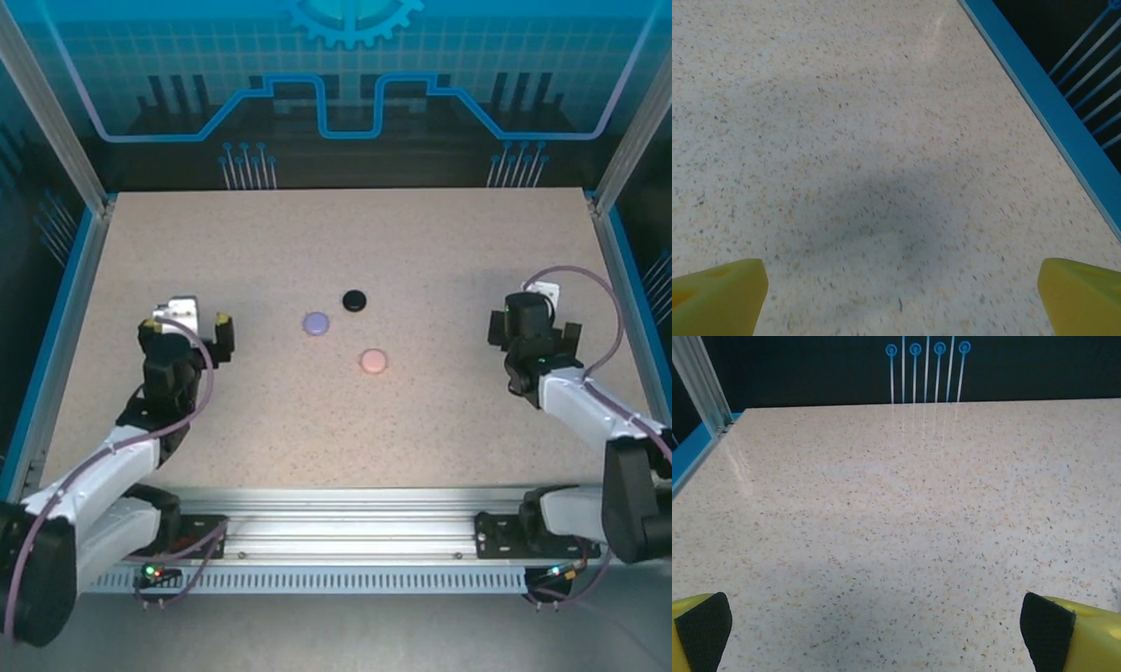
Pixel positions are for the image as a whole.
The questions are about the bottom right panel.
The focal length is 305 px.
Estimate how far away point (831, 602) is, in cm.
25.9
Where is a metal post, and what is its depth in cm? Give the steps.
Position in the image: (696, 374)
Endpoints: (680, 377), (710, 362)
Span in the image = √((710 − 680)² + (377 − 362)²) = 34 px
Physical span ≈ 5.4 cm
Depth = focal length × physical span / span in the image = 305 × 5.4 / 34 = 48.4 cm
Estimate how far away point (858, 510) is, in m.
0.337
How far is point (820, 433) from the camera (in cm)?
46.5
